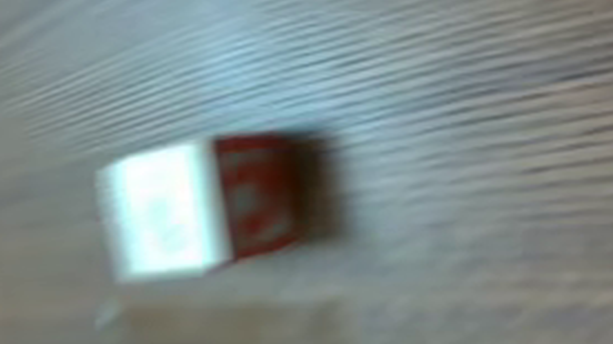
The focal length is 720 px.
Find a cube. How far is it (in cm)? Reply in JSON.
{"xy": [196, 196], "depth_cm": 16.4}
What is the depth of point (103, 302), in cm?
23.6
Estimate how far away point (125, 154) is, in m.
0.220
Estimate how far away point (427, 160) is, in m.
0.159
